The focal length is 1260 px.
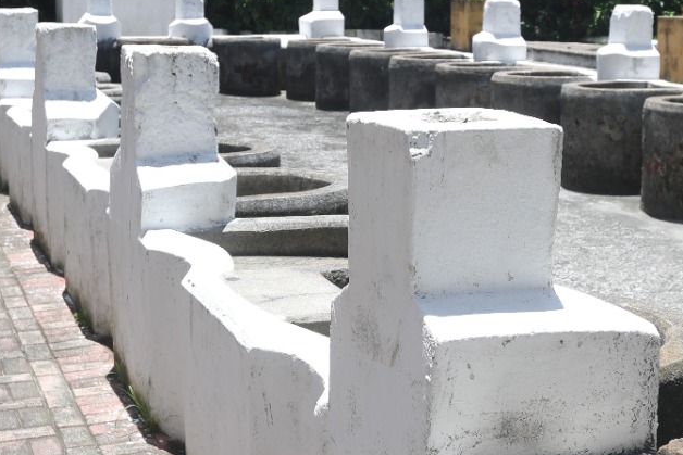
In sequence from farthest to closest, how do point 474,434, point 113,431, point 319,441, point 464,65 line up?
point 464,65
point 113,431
point 319,441
point 474,434

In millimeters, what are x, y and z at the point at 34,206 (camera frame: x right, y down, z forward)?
(-2033, -143, 8531)

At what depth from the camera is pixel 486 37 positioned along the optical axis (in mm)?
14584

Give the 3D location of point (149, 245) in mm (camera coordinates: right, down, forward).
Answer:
(-748, 70, 5010)

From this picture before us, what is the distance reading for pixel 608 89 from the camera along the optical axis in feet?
33.4

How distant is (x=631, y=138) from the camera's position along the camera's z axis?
32.8 feet

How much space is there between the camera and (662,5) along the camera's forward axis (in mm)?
21988

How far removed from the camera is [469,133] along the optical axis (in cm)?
257

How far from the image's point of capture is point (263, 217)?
579cm

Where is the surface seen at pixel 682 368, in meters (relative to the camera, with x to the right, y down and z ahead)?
(1.00, 0.42, 3.67)

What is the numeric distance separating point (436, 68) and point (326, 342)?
30.5 ft

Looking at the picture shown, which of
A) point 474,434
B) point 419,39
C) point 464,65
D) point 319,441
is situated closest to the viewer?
point 474,434

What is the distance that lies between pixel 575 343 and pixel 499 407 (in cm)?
21

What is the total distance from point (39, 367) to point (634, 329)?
381 cm

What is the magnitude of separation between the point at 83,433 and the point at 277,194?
1.83m

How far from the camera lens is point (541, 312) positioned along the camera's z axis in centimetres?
262

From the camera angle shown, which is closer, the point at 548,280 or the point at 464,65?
the point at 548,280

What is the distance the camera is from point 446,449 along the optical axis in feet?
8.38

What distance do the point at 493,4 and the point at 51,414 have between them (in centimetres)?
1033

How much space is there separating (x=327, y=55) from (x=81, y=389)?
10.7 m

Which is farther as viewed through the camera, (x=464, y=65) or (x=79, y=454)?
(x=464, y=65)

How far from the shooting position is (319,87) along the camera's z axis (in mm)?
16132

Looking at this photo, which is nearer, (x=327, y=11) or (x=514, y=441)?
(x=514, y=441)
